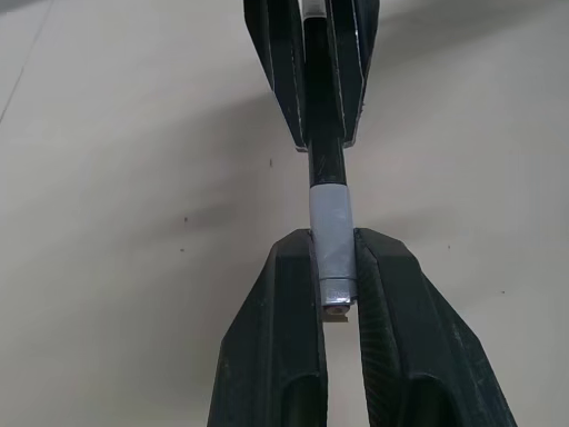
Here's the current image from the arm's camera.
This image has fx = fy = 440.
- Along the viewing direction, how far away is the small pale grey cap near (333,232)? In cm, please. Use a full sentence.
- The small pale grey cap near (333,232) has a depth from the camera of 9.4 centimeters.
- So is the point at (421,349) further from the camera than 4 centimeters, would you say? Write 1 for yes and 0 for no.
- 1
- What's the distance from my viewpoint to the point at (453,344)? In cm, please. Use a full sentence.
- In this image, the depth of the point at (453,344) is roughly 6.4 centimeters.
